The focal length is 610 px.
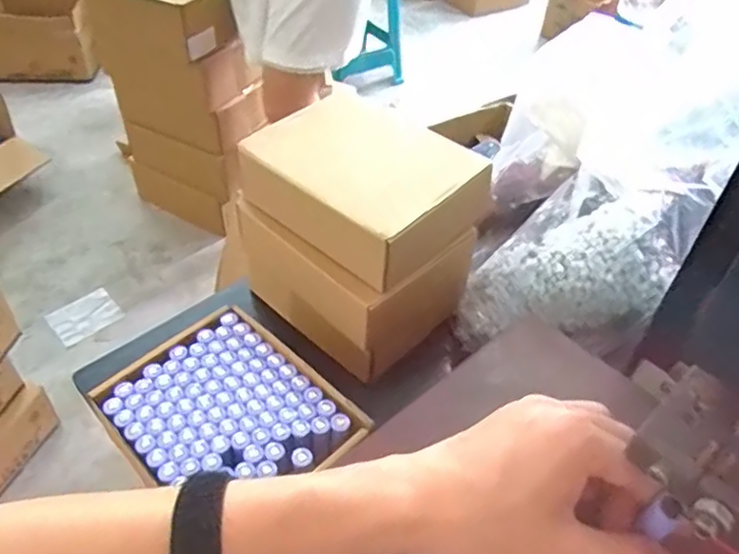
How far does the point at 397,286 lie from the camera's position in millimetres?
467

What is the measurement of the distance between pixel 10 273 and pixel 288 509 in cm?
147.9

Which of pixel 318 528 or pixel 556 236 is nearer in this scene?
pixel 318 528

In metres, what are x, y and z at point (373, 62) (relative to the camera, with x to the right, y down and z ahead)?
(0.014, -0.773, 2.209)

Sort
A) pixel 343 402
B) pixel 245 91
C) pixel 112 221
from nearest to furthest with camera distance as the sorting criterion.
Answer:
pixel 343 402
pixel 245 91
pixel 112 221

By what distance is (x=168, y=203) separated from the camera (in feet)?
5.774

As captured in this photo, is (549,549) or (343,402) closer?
(549,549)

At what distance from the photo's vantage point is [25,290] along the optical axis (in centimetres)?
145.9

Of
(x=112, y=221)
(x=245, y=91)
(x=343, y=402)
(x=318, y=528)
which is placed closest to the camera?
(x=318, y=528)

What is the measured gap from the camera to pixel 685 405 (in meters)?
0.271

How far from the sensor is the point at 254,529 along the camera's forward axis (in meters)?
0.264

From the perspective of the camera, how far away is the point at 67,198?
65.72 inches

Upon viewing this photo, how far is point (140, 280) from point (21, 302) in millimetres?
273

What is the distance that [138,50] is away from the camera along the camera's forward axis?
1.329 meters

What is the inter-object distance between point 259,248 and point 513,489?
32.7 centimetres

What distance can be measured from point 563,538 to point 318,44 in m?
1.060

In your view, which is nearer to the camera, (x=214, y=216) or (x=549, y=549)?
(x=549, y=549)

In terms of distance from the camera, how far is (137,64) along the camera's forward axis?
1.368 meters

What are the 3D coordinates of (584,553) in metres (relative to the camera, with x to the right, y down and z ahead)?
(0.094, 0.121, 0.272)

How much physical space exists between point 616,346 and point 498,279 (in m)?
0.103

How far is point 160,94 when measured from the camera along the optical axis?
1429 millimetres

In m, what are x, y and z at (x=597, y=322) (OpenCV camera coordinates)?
(0.175, 0.035, 0.478)

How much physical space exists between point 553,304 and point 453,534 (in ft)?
0.838
